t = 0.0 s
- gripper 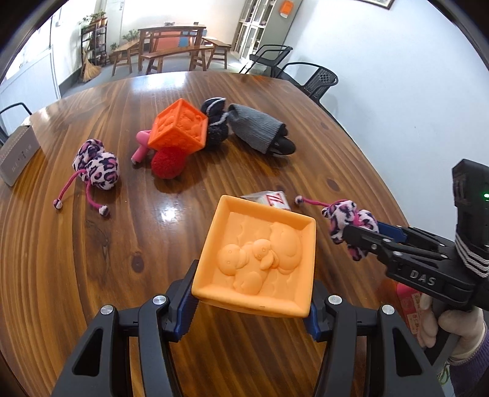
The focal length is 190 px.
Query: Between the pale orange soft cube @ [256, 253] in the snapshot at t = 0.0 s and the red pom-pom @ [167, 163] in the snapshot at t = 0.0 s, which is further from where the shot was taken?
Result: As for the red pom-pom @ [167, 163] in the snapshot at t = 0.0 s and the pale orange soft cube @ [256, 253] in the snapshot at t = 0.0 s, the farther away is the red pom-pom.
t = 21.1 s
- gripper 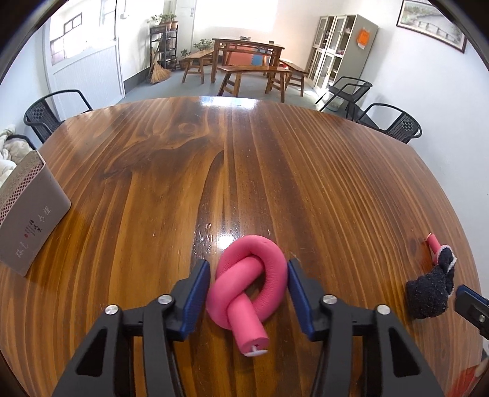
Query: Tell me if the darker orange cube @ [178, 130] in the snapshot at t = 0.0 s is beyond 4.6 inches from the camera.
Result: Yes
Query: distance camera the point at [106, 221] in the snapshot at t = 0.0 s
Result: The point at [106, 221] in the snapshot at t = 0.0 s appears at a camera distance of 6.7 inches.
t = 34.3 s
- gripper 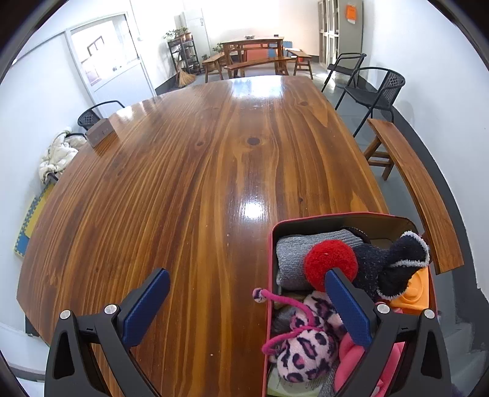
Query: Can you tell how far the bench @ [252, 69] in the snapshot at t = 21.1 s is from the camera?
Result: The picture puts the bench @ [252, 69] in the snapshot at t = 21.1 s at a depth of 64.0 inches.
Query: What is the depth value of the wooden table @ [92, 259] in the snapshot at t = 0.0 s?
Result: The wooden table @ [92, 259] in the snapshot at t = 0.0 s is at a depth of 5.7 inches.
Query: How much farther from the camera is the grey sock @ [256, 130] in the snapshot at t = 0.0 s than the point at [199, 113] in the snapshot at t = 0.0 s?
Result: Compared with the point at [199, 113] in the snapshot at t = 0.0 s, the grey sock @ [256, 130] in the snapshot at t = 0.0 s is farther from the lens by 1.7 inches.
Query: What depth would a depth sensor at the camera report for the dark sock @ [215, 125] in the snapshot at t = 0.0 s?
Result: Relative to the camera, the dark sock @ [215, 125] in the snapshot at t = 0.0 s sits at a depth of 8.9 inches.
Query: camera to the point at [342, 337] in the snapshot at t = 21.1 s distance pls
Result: The point at [342, 337] in the snapshot at t = 21.1 s is at a depth of 2.0 inches.
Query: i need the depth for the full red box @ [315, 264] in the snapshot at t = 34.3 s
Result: Looking through the camera, the full red box @ [315, 264] in the snapshot at t = 34.3 s is about 4.9 inches away.
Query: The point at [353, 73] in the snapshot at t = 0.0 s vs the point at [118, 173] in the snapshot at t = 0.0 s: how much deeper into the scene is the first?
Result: Relative to the camera, the point at [353, 73] in the snapshot at t = 0.0 s is deeper than the point at [118, 173] in the snapshot at t = 0.0 s by 44.3 inches.
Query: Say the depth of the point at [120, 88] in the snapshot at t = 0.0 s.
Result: The scene depth at the point at [120, 88] in the snapshot at t = 0.0 s is 12.3 inches.
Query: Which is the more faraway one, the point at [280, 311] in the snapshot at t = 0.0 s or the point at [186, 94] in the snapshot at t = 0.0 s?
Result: Of the pair the point at [280, 311] in the snapshot at t = 0.0 s and the point at [186, 94] in the snapshot at t = 0.0 s, the one farther out is the point at [186, 94] in the snapshot at t = 0.0 s.
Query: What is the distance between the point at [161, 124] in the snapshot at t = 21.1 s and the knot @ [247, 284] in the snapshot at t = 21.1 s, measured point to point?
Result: Straight-line distance, the point at [161, 124] in the snapshot at t = 21.1 s to the knot @ [247, 284] in the snapshot at t = 21.1 s: 9.2 inches.
